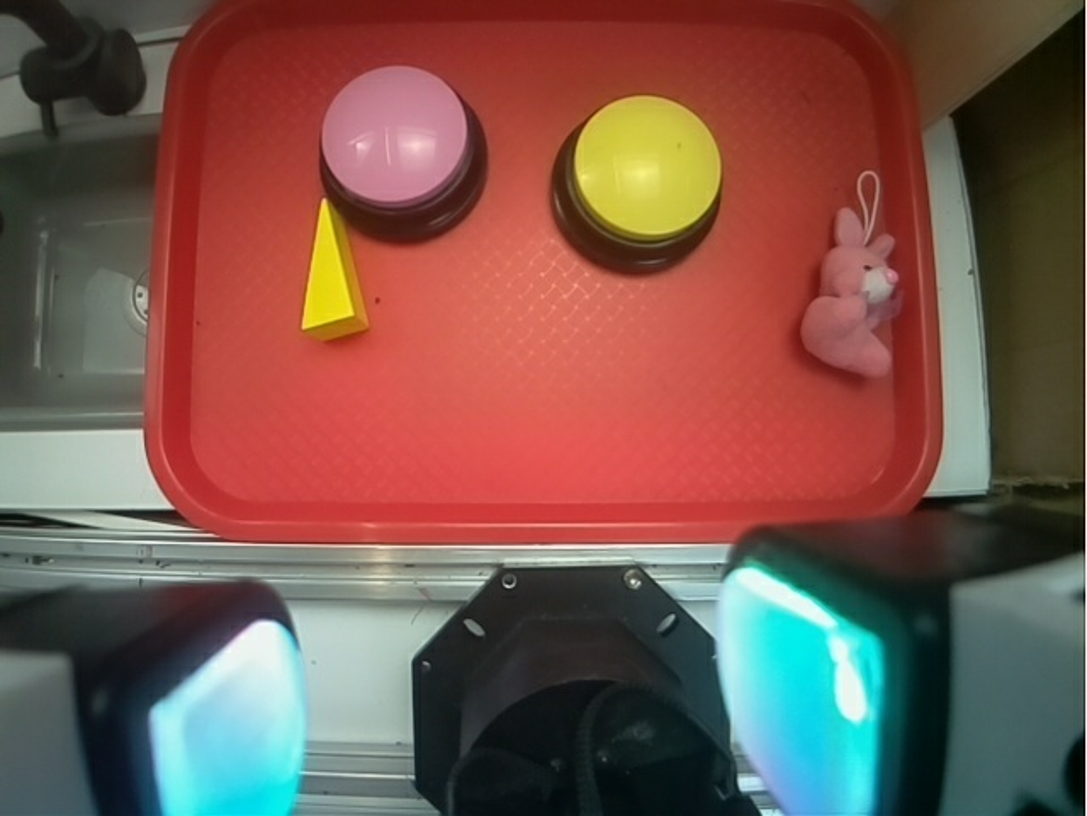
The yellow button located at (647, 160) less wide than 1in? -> nope
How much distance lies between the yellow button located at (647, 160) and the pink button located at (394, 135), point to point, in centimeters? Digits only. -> 12.6
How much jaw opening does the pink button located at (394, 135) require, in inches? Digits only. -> 2.9
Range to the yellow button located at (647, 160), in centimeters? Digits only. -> 27.3
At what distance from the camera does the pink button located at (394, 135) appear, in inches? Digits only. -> 10.7
